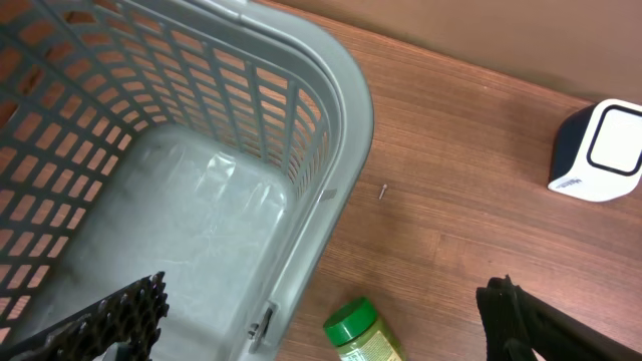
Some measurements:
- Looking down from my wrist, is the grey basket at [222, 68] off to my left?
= yep
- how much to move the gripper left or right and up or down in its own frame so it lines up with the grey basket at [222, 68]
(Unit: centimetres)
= left by 7.9 / up by 3.9
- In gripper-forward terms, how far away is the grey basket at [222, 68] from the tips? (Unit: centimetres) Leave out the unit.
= 20.1
